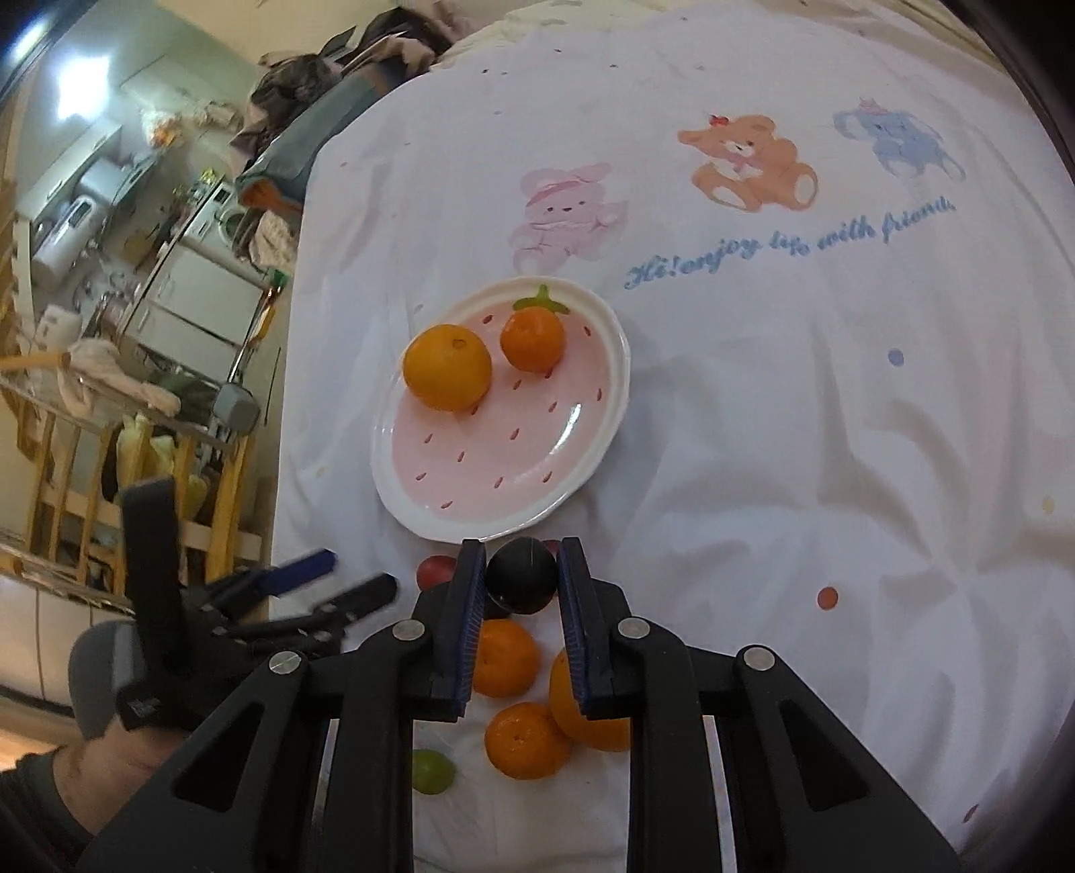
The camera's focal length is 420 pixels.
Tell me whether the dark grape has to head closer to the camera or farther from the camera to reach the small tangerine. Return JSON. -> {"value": "farther"}
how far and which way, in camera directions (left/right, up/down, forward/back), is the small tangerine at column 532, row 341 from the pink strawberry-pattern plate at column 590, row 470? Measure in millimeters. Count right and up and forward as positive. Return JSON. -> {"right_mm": -29, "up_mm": 79, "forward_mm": 46}
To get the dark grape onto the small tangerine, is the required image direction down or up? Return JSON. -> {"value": "up"}
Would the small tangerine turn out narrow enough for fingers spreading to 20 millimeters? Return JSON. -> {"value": false}
